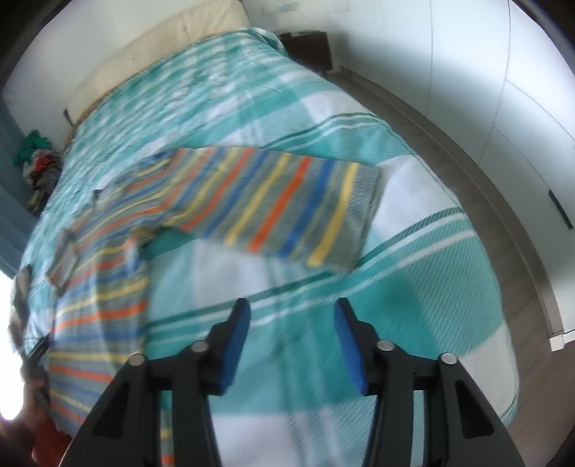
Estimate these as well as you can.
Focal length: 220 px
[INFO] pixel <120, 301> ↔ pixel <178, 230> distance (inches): 4.5
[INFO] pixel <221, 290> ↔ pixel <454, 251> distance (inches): 7.3
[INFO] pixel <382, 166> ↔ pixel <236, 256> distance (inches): 6.3
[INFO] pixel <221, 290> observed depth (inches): 7.1
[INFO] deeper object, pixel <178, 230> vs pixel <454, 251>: pixel <178, 230>
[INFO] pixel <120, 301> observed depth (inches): 7.8
